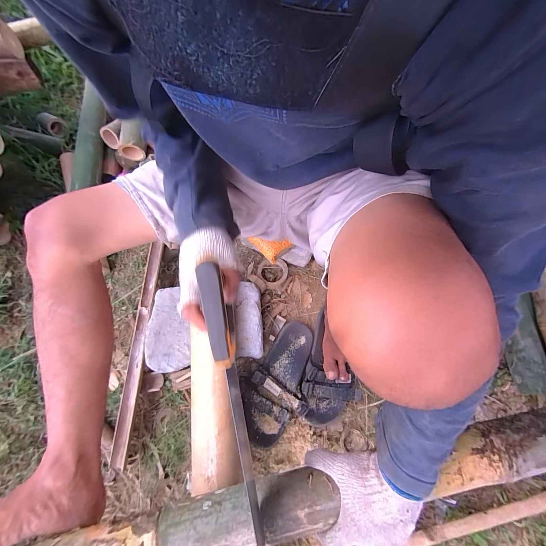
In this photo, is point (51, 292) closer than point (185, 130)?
No

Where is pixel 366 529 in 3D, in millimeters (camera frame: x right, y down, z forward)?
(115, 317, 322)

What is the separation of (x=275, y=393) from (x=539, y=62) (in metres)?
0.600

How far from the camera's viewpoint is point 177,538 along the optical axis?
1.134ft

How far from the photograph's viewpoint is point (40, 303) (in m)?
0.408

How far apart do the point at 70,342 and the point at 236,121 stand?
0.413 metres

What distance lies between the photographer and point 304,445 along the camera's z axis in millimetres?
566

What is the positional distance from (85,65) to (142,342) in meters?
0.542

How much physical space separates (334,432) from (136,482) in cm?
45.3

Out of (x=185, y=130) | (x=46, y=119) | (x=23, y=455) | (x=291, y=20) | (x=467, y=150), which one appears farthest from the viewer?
(x=46, y=119)

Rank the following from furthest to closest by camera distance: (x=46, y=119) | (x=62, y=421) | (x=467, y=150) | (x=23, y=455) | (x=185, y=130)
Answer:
(x=46, y=119) → (x=23, y=455) → (x=62, y=421) → (x=185, y=130) → (x=467, y=150)

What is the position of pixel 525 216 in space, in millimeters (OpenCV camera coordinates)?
(171, -38, 178)

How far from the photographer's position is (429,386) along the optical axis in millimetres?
151

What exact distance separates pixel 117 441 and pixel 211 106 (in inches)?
26.69

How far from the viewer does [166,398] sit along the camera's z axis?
24.43 inches

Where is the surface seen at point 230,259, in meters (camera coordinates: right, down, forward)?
(-0.054, -0.017, 0.328)

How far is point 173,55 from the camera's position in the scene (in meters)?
0.168

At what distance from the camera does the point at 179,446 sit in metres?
0.585

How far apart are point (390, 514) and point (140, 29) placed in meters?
0.531

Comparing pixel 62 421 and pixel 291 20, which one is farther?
pixel 62 421

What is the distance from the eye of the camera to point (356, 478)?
34.4 cm

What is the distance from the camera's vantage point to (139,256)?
28.87 inches

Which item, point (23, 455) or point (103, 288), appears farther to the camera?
point (23, 455)
